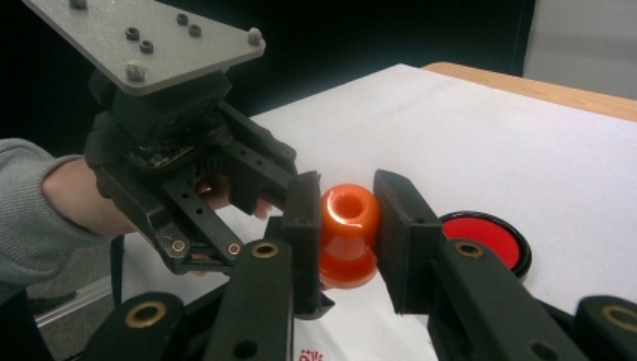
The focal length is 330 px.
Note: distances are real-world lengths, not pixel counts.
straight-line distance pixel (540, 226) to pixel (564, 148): 124 mm
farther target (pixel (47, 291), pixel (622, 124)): pixel (47, 291)
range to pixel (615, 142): 314 mm
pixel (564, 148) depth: 320 mm
